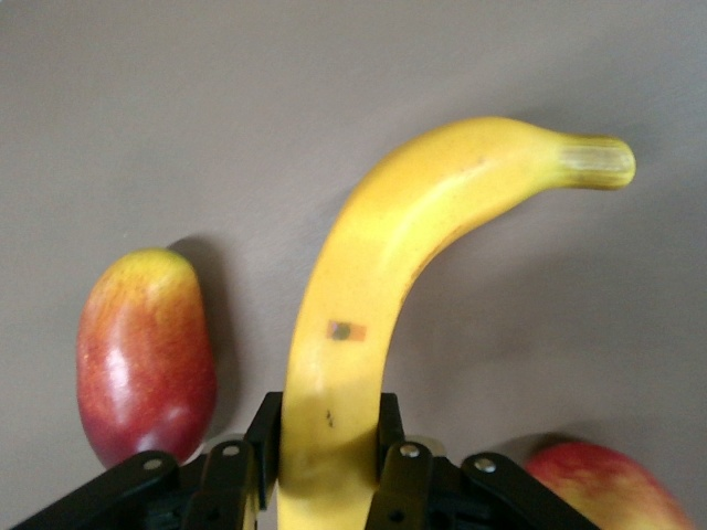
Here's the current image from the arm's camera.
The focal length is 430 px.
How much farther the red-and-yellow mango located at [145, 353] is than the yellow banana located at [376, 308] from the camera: 2.4 inches.
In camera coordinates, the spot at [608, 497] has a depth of 6.4 inches.
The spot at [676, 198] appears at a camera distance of 7.2 inches.
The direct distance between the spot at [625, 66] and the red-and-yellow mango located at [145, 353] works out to 9.7 inches.
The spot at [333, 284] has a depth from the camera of 5.4 inches.
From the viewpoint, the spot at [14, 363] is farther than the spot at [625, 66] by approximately 4.0 inches.
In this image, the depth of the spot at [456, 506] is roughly 4.2 inches.
